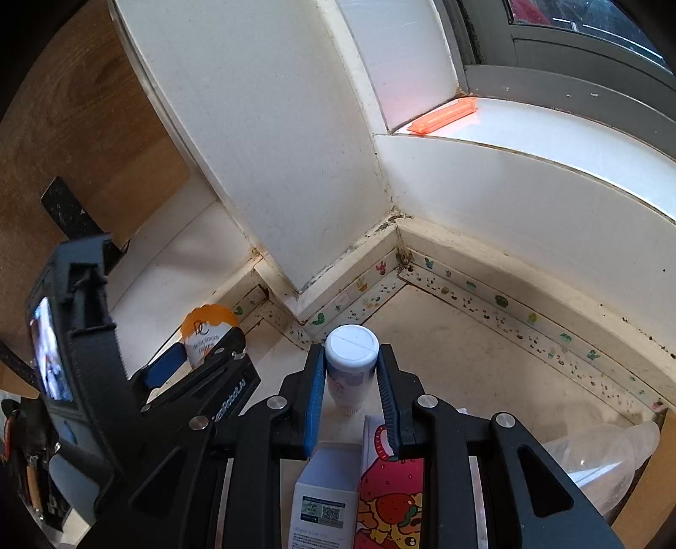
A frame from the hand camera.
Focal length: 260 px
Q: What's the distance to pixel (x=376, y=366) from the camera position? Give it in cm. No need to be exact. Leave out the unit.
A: 11
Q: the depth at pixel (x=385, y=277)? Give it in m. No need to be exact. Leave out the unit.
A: 0.23
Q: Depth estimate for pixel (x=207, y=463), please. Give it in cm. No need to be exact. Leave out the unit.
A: 5
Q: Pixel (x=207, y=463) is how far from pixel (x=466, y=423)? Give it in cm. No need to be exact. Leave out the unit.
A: 7
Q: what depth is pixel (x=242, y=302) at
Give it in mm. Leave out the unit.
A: 246
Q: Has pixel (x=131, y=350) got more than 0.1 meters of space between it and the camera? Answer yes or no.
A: Yes
